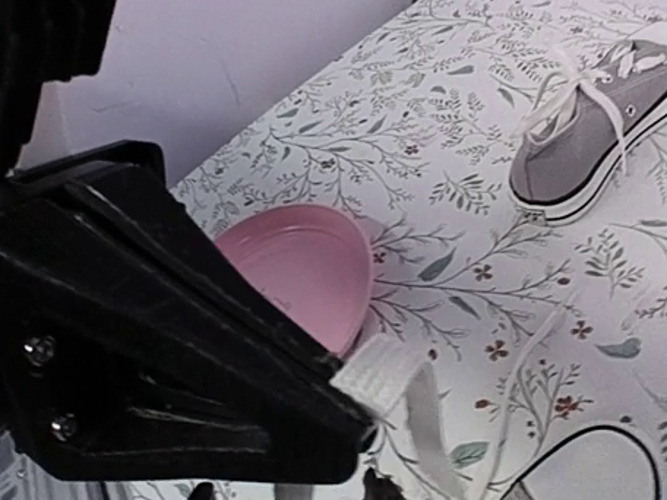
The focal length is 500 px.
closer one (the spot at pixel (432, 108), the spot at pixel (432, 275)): The spot at pixel (432, 275)
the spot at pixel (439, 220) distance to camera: 386 millimetres
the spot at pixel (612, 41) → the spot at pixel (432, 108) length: 212 millimetres
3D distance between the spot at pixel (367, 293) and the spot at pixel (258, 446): 251 millimetres
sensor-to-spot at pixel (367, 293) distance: 332 millimetres
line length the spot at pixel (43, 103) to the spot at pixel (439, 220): 323 millimetres
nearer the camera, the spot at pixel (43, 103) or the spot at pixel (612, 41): The spot at pixel (43, 103)
